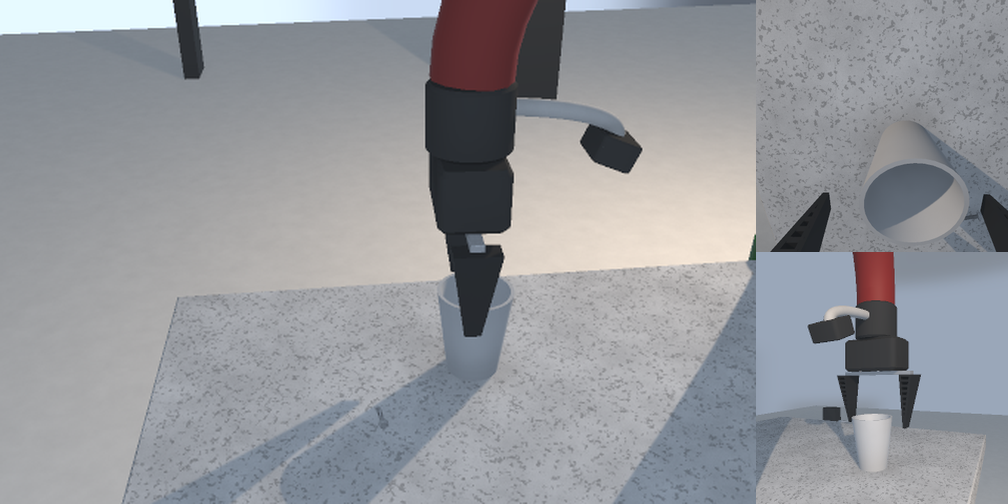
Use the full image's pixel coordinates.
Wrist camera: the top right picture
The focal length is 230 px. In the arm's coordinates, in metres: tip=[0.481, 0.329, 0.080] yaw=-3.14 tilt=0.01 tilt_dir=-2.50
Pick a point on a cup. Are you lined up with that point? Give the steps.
Cup: at (912, 189)
Going straight down, the gripper lands at: (900, 153)
Offset right in the picture ~ 0.008 m
Offset up in the picture ~ -0.015 m
Picture right, in the arm's axes = (cos(yaw), sin(yaw)) = (cos(-3.14), sin(-3.14)) = (-1.000, -0.002)
Picture up, in the arm's axes = (-sin(yaw), cos(yaw)) = (0.002, -1.000)
Move = offset right * picture right + offset up * picture up = 0.008 * (-1.000, -0.002) + (-0.015) * (0.002, -1.000) = (-0.008, 0.015) m
Goal = tip + move = (0.481, 0.329) + (-0.008, 0.015) = (0.473, 0.344) m
Distance to move = sqrt((-0.008)**2 + 0.015**2) = 0.017 m
Lined up (within 0.02 m)? 0.017 < 0.02, so yes
